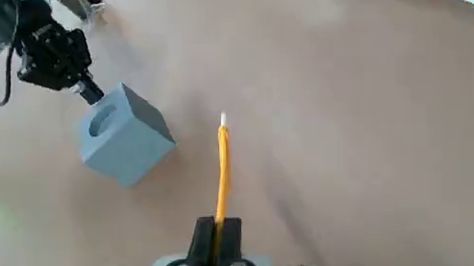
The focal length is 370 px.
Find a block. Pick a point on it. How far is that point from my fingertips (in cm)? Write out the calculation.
Where the fingertips would meet: pixel (222, 233), depth ≈ 15.6 cm
Block: pixel (127, 137), depth ≈ 46.1 cm
Forward = object depth - fingertip depth = 46.1 - 15.6 = 30.5 cm
Right of the fingertips ≈ -13.4 cm
Down from the fingertips ≈ -1.2 cm
Straight-line distance = sqrt(forward^2 + right^2 + down^2) = sqrt(30.5^2 + (-13.4)^2 + (-1.2)^2) = 33.3 cm
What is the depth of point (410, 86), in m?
0.354
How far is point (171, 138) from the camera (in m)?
0.512
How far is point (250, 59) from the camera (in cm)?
52.0
